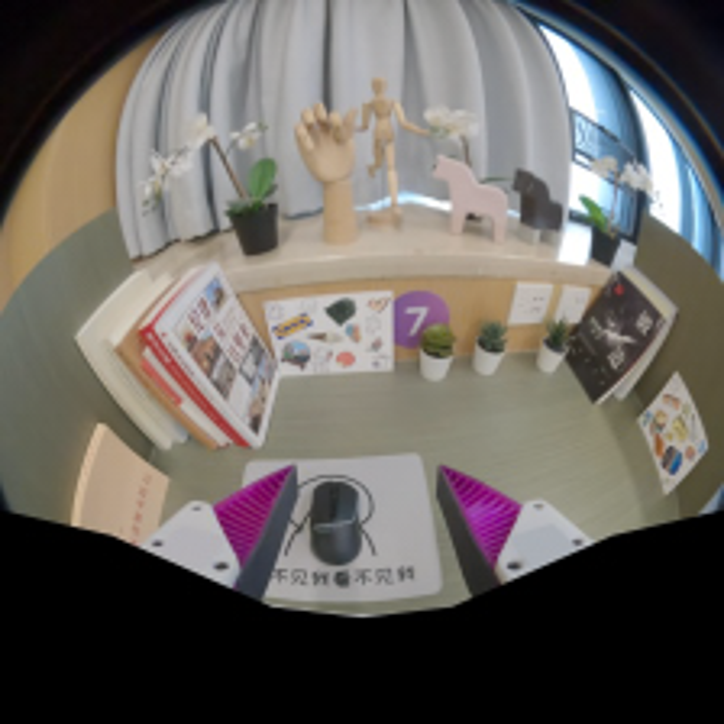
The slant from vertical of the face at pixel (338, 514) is 72°.
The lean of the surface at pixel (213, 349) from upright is 13°.
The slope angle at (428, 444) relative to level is 0°.
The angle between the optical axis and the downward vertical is 47°.
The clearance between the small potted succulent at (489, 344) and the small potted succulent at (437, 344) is 0.05 m.
